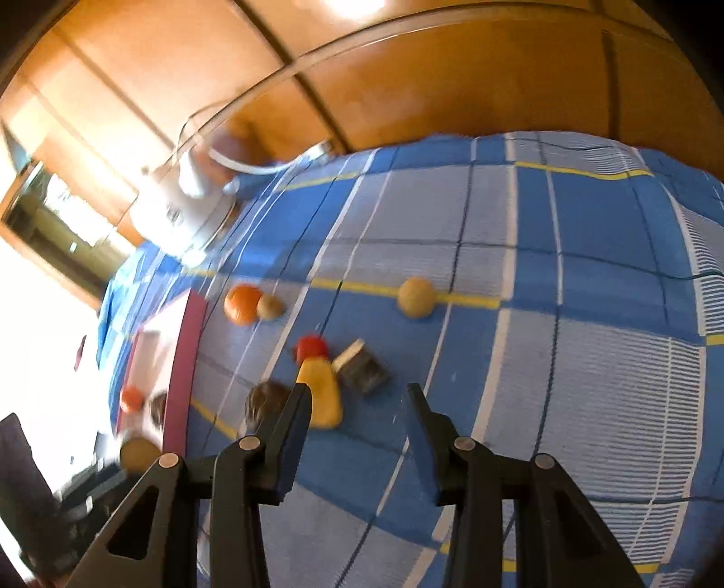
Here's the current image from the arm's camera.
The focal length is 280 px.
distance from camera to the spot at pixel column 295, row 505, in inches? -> Roughly 6.4 in.
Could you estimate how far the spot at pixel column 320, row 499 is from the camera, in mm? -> Approximately 158 mm.
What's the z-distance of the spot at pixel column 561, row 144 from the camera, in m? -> I'd say 0.192 m.
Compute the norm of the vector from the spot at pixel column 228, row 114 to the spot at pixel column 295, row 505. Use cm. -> 54.5 cm or so.
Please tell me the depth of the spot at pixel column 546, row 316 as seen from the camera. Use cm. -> Roughly 14.8 cm from the viewpoint.
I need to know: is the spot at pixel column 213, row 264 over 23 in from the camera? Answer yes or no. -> No
